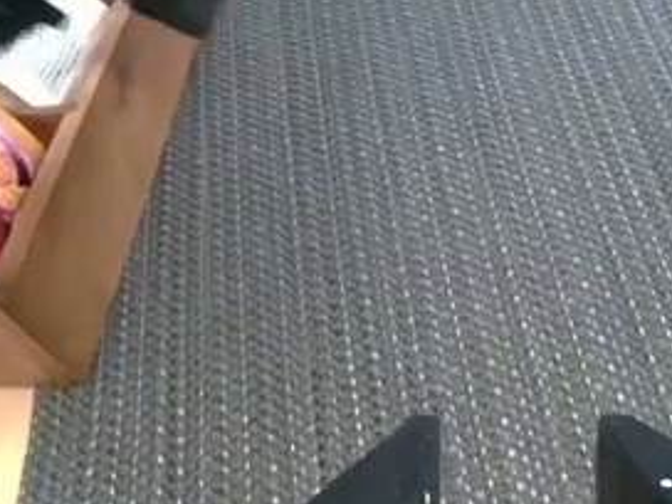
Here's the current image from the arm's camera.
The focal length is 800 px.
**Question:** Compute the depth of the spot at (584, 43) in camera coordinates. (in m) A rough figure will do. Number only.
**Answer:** 0.34

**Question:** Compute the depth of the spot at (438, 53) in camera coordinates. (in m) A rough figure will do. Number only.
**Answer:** 0.35

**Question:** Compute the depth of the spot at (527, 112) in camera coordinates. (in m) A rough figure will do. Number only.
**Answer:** 0.32

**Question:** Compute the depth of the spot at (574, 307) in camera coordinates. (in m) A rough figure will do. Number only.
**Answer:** 0.26

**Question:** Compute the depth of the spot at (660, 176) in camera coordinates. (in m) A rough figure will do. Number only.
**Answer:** 0.29

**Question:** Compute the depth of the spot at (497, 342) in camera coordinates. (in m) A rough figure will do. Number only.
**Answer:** 0.26

